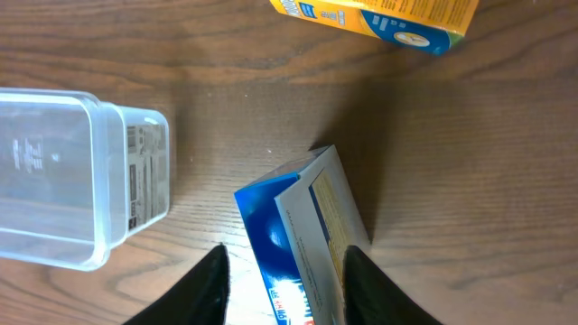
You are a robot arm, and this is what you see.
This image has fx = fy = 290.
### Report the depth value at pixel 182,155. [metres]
That's 0.298 m.

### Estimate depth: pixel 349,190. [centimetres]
Close to 25.7 cm.

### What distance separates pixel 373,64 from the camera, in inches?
It's roughly 9.7 in from the lens.

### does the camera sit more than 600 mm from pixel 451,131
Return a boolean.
False

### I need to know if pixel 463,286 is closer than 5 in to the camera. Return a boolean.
False

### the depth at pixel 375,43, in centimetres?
I'd estimate 24.5 cm.

